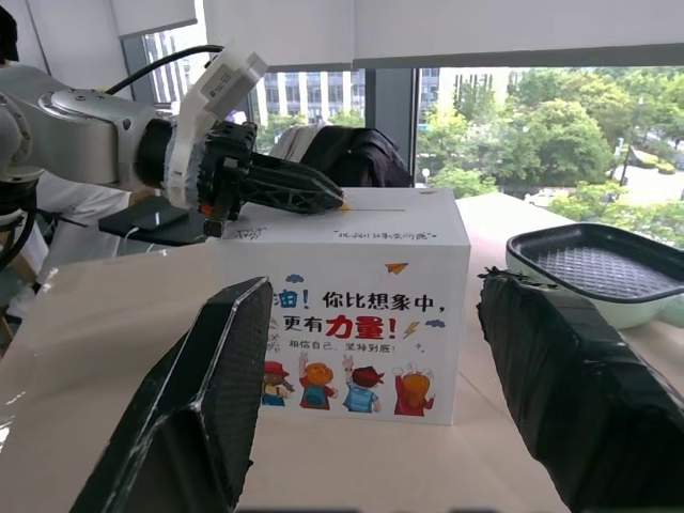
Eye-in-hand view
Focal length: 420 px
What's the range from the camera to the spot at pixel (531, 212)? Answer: 720mm
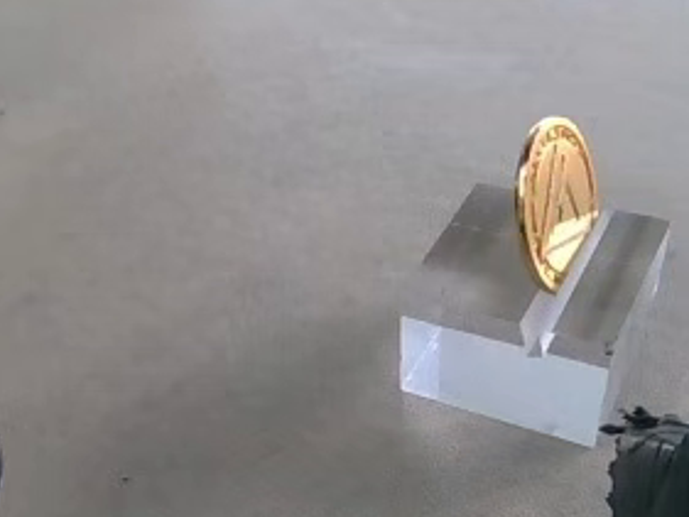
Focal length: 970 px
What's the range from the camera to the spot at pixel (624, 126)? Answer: 216mm
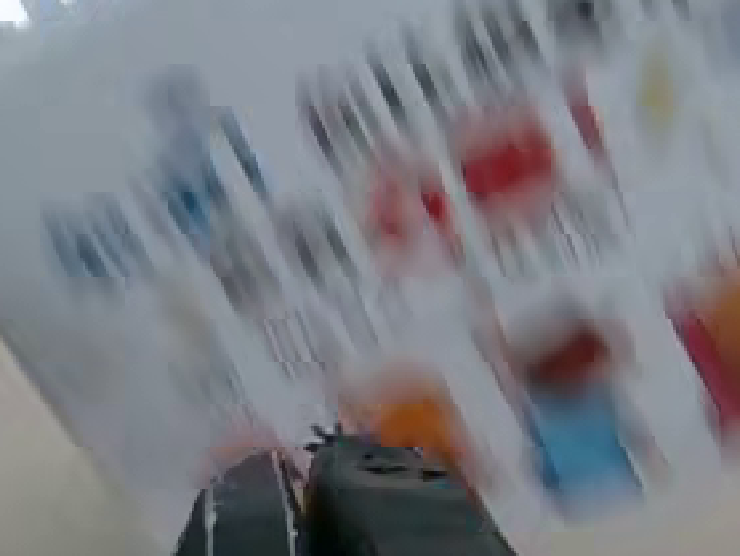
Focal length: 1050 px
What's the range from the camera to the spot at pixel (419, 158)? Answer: 202mm
